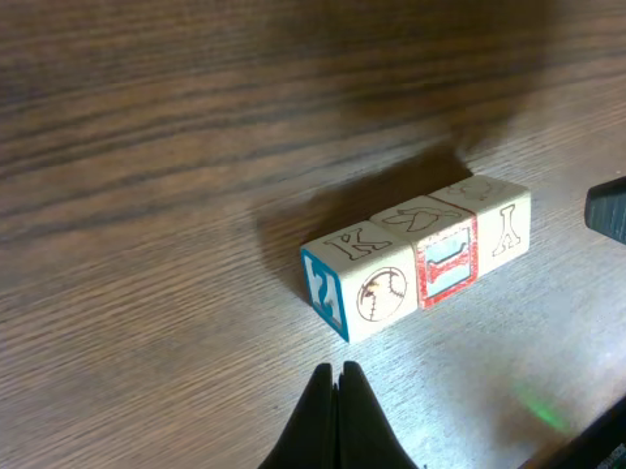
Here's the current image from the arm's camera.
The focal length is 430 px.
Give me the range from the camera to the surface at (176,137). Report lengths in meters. approximately 0.130 meters
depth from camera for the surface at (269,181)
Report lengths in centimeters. approximately 14.8 centimeters
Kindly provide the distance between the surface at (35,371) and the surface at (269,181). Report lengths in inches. approximately 3.6 inches
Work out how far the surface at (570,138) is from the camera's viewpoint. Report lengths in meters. approximately 0.217 meters
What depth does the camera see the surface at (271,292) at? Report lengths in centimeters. approximately 16.2 centimeters
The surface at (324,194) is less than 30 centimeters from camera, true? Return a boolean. true
